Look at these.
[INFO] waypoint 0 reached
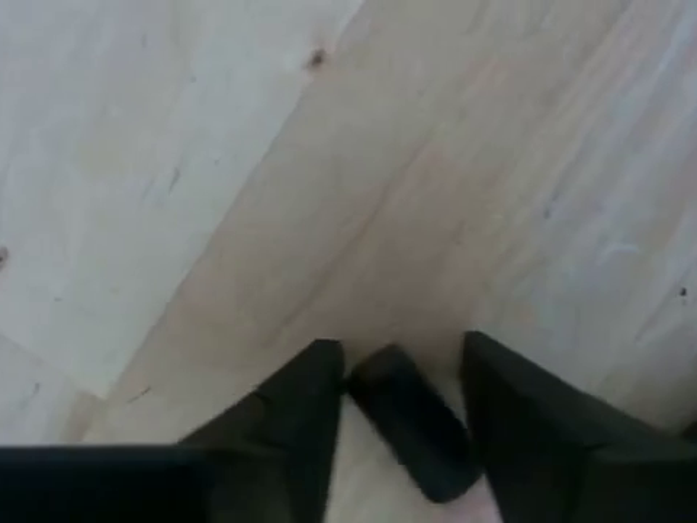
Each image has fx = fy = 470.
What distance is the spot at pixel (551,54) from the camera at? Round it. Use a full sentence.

From where the picture was taken, the spot at pixel (551,54) is about 8 cm away.

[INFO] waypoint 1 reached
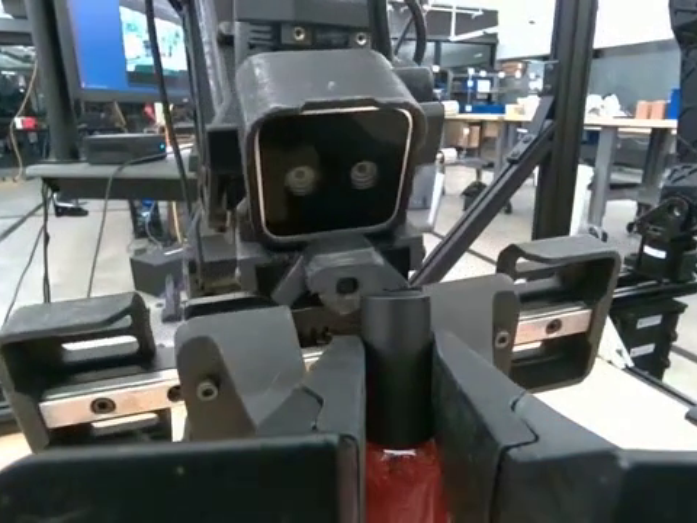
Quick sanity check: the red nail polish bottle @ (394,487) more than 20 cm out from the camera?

No

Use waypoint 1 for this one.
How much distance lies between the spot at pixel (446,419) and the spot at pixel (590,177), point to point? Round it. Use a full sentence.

Measured in 3D, the distance from the spot at pixel (446,419) to the spot at pixel (590,177) is 398 cm.

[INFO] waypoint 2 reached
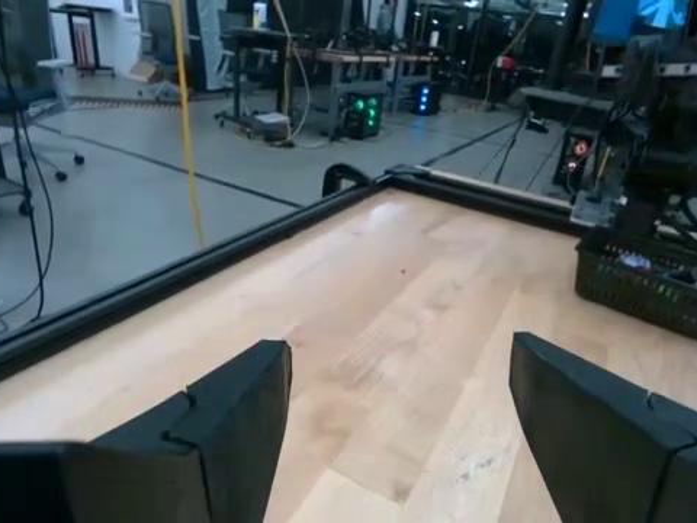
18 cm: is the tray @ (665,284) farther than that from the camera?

Yes

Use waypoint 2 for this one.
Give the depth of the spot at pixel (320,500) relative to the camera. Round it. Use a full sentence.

The distance between the lens and the spot at pixel (320,500) is 25 cm.

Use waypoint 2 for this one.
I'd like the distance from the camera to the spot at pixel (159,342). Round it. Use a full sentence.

The spot at pixel (159,342) appears at a camera distance of 36 cm.

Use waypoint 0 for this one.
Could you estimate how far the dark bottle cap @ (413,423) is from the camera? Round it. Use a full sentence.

From where the picture was taken, the dark bottle cap @ (413,423) is about 9 cm away.

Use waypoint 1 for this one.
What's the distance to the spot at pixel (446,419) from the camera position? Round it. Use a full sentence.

The photo places the spot at pixel (446,419) at a depth of 8 cm.

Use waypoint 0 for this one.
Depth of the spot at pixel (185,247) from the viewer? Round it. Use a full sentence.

Along the camera's viewing axis, the spot at pixel (185,247) is 9 cm out.

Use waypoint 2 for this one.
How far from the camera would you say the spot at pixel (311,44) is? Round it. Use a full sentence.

Along the camera's viewing axis, the spot at pixel (311,44) is 454 cm out.

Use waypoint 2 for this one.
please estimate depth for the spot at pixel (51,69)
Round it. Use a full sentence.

Seen from the camera, the spot at pixel (51,69) lies at a depth of 293 cm.

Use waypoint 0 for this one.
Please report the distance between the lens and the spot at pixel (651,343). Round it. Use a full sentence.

The depth at the spot at pixel (651,343) is 9 cm.

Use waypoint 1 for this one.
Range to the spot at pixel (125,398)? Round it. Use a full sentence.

The distance between the lens and the spot at pixel (125,398) is 13 cm.

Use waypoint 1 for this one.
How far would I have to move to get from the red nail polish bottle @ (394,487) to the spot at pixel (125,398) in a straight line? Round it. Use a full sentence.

distance from the red nail polish bottle @ (394,487) to the spot at pixel (125,398) is roughly 8 cm

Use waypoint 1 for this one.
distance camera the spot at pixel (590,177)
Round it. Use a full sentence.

The z-distance from the camera to the spot at pixel (590,177) is 355 cm.

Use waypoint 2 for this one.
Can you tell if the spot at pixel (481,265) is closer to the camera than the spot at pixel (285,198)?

Yes

